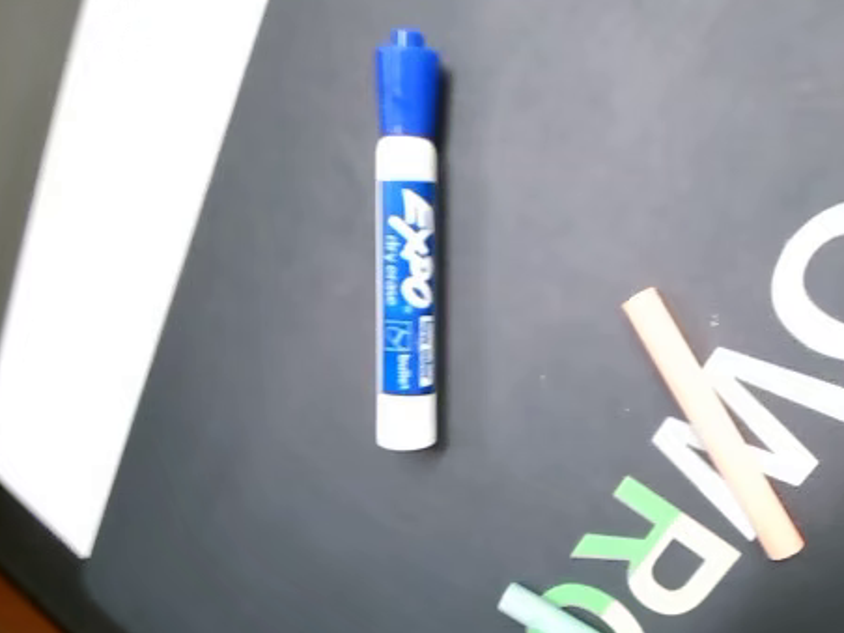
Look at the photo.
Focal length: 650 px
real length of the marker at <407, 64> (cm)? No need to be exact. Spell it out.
Twelve centimetres.

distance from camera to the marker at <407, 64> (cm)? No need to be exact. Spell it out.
Eighteen centimetres.

